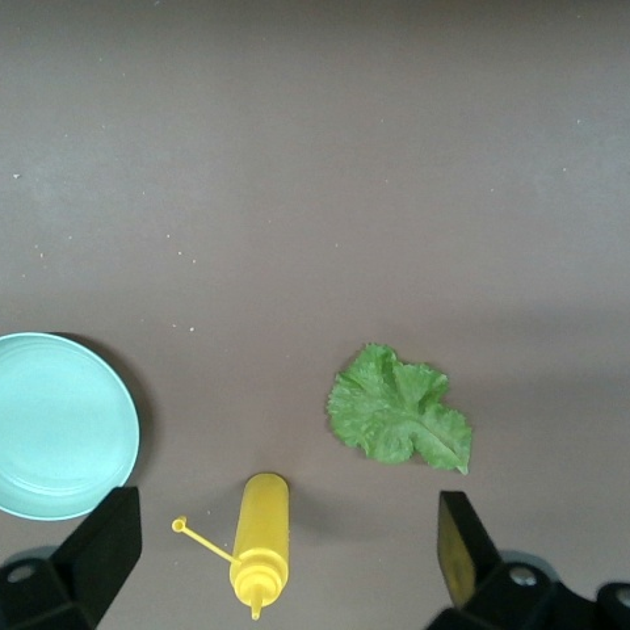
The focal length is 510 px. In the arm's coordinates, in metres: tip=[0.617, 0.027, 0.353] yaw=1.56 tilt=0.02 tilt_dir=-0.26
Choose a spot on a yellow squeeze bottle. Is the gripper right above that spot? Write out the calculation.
Yellow squeeze bottle: at (259, 561)
Going straight down, the gripper lands at: (315, 329)
Offset right in the image ~ -0.045 m
Offset up in the image ~ -0.165 m
Image right, in the arm's axes = (cos(yaw), sin(yaw)) = (cos(1.56), sin(1.56)) = (0.011, 1.000)
Image up, in the arm's axes = (-sin(yaw), cos(yaw)) = (-1.000, 0.011)
Move = offset right * image right + offset up * image up = -0.045 * (0.011, 1.000) + (-0.165) * (-1.000, 0.011) = (0.165, -0.047) m
Goal = tip + move = (0.617, 0.027) + (0.165, -0.047) = (0.782, -0.020) m
Distance to move = sqrt(0.165**2 + (-0.047)**2) = 0.172 m
Lined up (within 0.02 m)? 0.172 >= 0.02, so no
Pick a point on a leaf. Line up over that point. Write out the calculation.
Leaf: at (386, 410)
Going straight down, the gripper lands at: (315, 329)
Offset right in the image ~ 0.072 m
Offset up in the image ~ -0.083 m
Image right, in the arm's axes = (cos(yaw), sin(yaw)) = (cos(1.56), sin(1.56)) = (0.011, 1.000)
Image up, in the arm's axes = (-sin(yaw), cos(yaw)) = (-1.000, 0.011)
Move = offset right * image right + offset up * image up = 0.072 * (0.011, 1.000) + (-0.083) * (-1.000, 0.011) = (0.084, 0.071) m
Goal = tip + move = (0.617, 0.027) + (0.084, 0.071) = (0.701, 0.098) m
Distance to move = sqrt(0.084**2 + 0.071**2) = 0.110 m
Lined up to begin with (within 0.02 m)? 0.110 >= 0.02, so no
